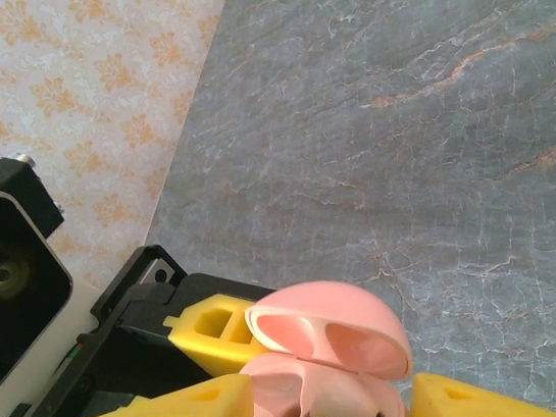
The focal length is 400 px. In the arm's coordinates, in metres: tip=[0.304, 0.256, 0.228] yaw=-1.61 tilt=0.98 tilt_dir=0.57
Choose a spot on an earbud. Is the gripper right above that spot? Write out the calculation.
Earbud: at (345, 410)
Where the gripper would land: (343, 390)
Offset right in the picture ≈ 0.001 m
Offset up in the picture ≈ -0.005 m
Picture right, in the arm's axes = (cos(yaw), sin(yaw)) = (cos(-1.61), sin(-1.61)) = (-0.039, -0.999)
Picture up, in the arm's axes = (-sin(yaw), cos(yaw)) = (0.999, -0.039)
Move = offset right × picture right + offset up × picture up = 0.001 × (-0.039, -0.999) + (-0.005) × (0.999, -0.039) = (-0.005, -0.001) m
New position = tip + move = (0.304, 0.256) + (-0.005, -0.001) = (0.299, 0.255) m
Distance to move = √((-0.005)² + (-0.001)²) = 0.005 m
Lined up (within 0.02 m)? 0.005 < 0.02, so yes
